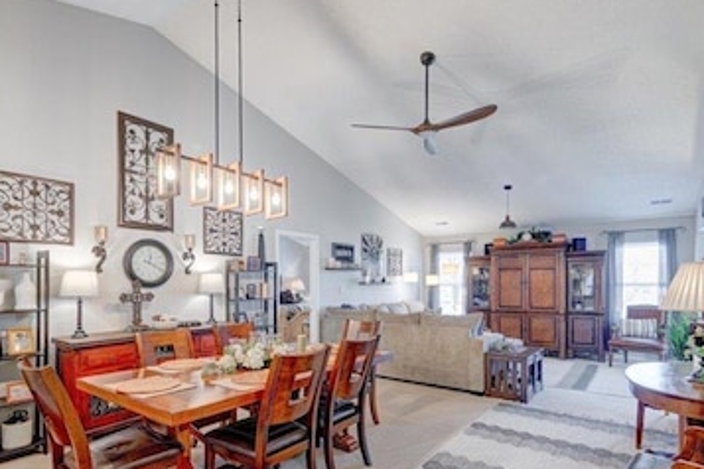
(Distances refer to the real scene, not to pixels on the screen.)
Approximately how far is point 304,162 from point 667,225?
19.4ft

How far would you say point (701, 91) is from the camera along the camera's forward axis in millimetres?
4426

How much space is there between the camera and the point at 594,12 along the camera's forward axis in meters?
3.78

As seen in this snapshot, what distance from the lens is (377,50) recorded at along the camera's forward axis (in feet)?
15.2

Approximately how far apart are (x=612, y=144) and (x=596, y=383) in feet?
9.49

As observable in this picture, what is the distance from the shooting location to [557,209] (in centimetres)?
763

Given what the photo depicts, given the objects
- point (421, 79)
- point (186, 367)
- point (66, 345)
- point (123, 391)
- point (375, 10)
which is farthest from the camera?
point (421, 79)

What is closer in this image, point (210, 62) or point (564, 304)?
point (210, 62)

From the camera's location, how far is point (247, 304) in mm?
5411

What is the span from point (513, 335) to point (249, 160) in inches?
208

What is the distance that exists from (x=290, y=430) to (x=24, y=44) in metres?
3.64

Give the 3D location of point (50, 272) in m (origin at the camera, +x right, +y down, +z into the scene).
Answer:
(-2.51, 0.35, 3.72)

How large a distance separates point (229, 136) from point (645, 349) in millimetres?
6146

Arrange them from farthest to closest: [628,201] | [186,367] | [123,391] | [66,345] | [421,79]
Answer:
[628,201] > [421,79] > [66,345] > [186,367] > [123,391]

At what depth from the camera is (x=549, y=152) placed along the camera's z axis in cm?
590

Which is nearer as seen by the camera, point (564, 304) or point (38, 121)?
point (38, 121)

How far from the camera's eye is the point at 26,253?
3.61m

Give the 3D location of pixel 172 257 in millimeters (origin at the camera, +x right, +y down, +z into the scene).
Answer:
(-1853, 273, 4636)

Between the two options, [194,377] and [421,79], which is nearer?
[194,377]

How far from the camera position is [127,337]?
3.74 meters

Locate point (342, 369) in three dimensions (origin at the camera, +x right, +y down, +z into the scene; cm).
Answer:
(-6, 88, 276)

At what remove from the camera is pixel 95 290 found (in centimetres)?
370

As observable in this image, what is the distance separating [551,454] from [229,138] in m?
4.56
